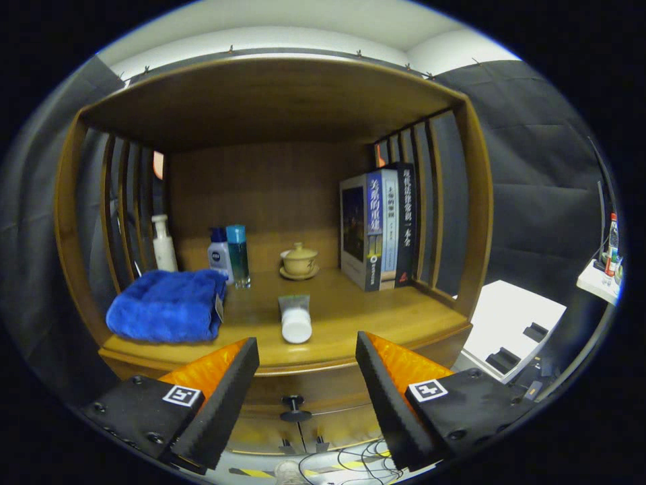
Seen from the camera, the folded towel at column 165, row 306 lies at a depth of 224 millimeters.
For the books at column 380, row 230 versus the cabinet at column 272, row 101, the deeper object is the books.
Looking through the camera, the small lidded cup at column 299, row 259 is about 448 millimeters away.
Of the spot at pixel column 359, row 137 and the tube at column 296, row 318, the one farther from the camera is the spot at pixel column 359, row 137.
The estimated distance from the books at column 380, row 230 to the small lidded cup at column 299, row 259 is 176 millimeters.
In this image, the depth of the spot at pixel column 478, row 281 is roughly 247 millimeters.
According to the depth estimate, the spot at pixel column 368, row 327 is 277 millimeters from the camera.
